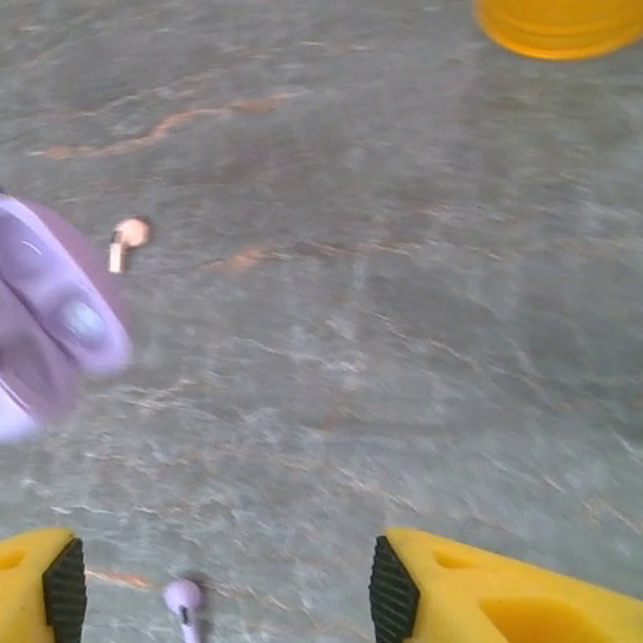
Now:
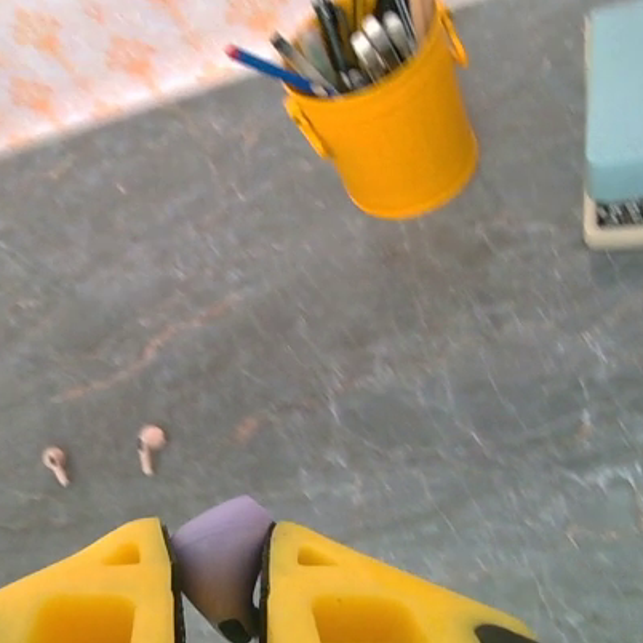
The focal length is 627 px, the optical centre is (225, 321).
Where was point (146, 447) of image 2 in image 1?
[122, 240]
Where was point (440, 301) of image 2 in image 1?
[543, 180]
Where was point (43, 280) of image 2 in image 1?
[58, 4]
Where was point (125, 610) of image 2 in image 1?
on the gripper
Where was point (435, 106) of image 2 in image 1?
out of view
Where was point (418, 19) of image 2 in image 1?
out of view
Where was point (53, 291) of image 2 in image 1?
[66, 22]
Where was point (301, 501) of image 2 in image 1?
[285, 363]
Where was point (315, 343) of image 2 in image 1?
[365, 182]
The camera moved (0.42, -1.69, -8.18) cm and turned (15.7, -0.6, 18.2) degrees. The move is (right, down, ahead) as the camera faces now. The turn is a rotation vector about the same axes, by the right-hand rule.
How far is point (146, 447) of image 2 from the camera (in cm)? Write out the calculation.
Match in image 1: (122, 240)
Lens distortion: small
With the camera's turn undone = (122, 240) rotated by (-15.7, 0.6, -18.2) degrees = (135, 446)
Shift in x = 135 − 146 = -11 px
Pixels from centre = 135 − 225 = -90 px
Depth = (focal length × move right − pixels from centre × move ahead) / shift = (627 × 0.42 − (-90) × (-8.18)) / (-11) = (263.34 − 736.2) / (-11) = -472.86 / (-11) = 43.0 cm
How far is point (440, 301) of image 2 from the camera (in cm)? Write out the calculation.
Match in image 1: (543, 180)
Lens distortion: small
With the camera's turn undone = (543, 180) rotated by (-15.7, 0.6, -18.2) degrees = (506, 262)
Shift in x = 506 − 440 = 66 px
Pixels from centre = 506 − 225 = 281 px
Depth = (focal length × move right − pixels from centre × move ahead) / shift = (627 × 0.42 − 281 × (-8.18)) / 66 = (263.34 − (-2298.58)) / 66 = 2561.92 / 66 = 38.8 cm
